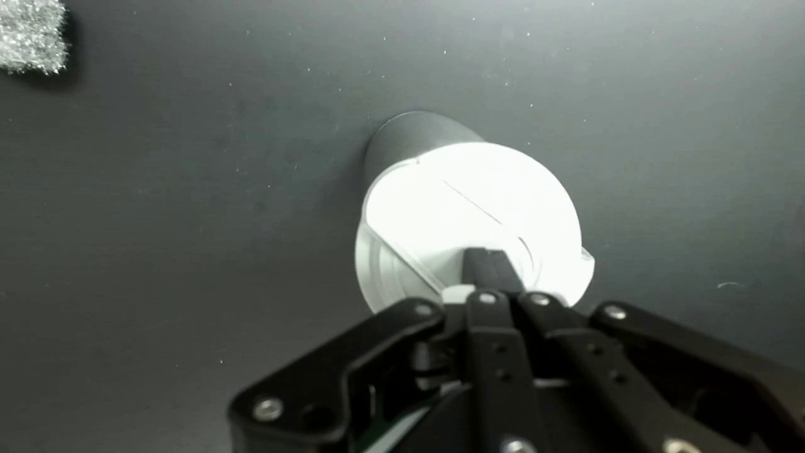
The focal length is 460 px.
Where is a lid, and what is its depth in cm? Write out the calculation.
Position in the image: (465, 197)
Endpoints: (358, 229), (577, 221)
Size in the image = √((577 - 358)² + (229 - 221)²) = 219 px
Actual size ≈ 8.4 cm
Depth = focal length · actual size / size in the image = 460 · 8.4 / 219 = 17.6 cm
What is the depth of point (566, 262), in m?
0.18
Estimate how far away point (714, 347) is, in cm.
10.7
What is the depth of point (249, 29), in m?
0.37
